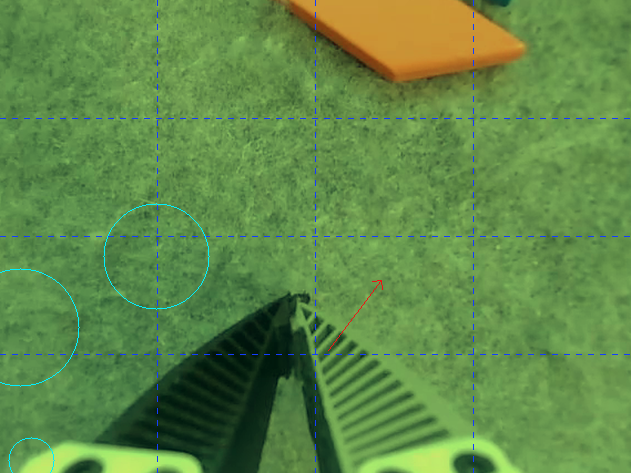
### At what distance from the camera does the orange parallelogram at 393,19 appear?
133 millimetres

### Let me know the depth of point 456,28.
132 millimetres

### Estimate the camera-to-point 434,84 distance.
140 millimetres

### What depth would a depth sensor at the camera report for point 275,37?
144 millimetres

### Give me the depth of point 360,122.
141 millimetres

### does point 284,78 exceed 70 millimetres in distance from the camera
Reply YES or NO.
YES

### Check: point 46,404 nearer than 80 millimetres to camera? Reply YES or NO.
NO

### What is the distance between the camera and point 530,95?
137 millimetres

